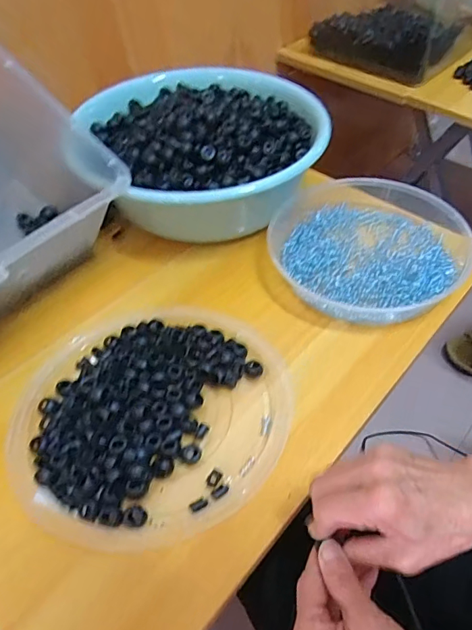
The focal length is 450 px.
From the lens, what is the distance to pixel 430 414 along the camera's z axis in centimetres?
88.3

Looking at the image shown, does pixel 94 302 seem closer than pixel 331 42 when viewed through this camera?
Yes

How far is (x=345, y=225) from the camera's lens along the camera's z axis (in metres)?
0.57

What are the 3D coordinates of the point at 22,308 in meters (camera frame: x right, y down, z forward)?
(-0.219, 0.002, 0.538)

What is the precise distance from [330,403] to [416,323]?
0.13m

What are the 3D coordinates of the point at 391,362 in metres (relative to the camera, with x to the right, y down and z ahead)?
(0.159, 0.052, 0.422)

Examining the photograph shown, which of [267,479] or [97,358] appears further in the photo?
[97,358]

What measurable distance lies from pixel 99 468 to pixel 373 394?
0.25 m

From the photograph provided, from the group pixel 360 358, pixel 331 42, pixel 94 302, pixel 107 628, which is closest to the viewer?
pixel 107 628

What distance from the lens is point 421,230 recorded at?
0.55 metres

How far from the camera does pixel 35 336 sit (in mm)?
522

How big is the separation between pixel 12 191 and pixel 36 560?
1.386 feet

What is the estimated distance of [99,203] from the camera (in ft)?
1.51

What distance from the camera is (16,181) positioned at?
0.60m

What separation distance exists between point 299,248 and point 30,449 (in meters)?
0.34

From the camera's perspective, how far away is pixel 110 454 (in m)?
0.38

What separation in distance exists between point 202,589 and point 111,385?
189 millimetres

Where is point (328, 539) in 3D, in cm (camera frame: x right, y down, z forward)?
(6.3, 15.1, 27.1)

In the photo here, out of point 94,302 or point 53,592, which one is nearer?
point 53,592

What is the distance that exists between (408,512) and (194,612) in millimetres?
176

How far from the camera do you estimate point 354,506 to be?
0.807 ft

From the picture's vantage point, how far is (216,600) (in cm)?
30.8

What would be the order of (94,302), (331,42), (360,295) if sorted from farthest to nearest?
(331,42)
(94,302)
(360,295)
